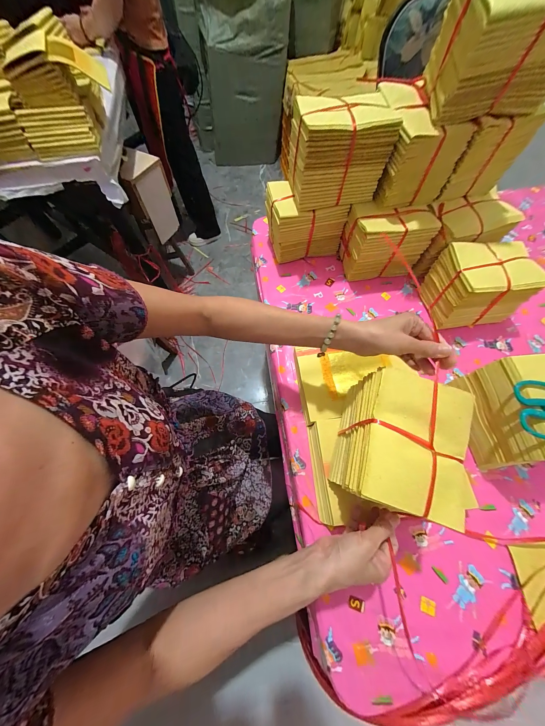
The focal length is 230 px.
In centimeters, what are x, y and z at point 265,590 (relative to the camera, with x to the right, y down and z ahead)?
(-0.9, 27.4, 28.0)

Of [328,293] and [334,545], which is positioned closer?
[334,545]

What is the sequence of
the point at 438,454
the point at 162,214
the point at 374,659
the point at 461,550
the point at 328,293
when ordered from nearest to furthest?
the point at 438,454, the point at 374,659, the point at 461,550, the point at 328,293, the point at 162,214

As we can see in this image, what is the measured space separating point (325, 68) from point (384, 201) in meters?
1.77

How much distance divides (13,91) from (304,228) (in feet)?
2.81

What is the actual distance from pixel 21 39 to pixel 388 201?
1033 mm

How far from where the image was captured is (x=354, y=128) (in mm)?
386

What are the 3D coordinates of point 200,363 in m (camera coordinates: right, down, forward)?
(-0.408, 0.001, 1.328)

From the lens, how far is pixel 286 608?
264 mm

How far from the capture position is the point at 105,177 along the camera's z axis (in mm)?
725

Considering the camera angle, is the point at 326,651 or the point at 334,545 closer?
the point at 334,545

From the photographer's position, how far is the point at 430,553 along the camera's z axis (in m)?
0.38

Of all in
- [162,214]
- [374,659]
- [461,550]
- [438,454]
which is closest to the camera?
[438,454]

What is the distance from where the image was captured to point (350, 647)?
1.098 ft

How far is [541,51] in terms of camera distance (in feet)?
1.03

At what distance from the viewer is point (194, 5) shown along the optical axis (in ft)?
5.11

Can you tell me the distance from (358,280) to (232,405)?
471 millimetres

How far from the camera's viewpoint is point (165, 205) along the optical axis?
3.871ft

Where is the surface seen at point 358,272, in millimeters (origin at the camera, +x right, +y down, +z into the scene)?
(211, -222, 569)

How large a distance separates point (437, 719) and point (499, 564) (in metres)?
0.21

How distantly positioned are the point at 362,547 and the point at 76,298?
1.317ft

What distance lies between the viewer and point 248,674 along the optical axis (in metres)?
0.41
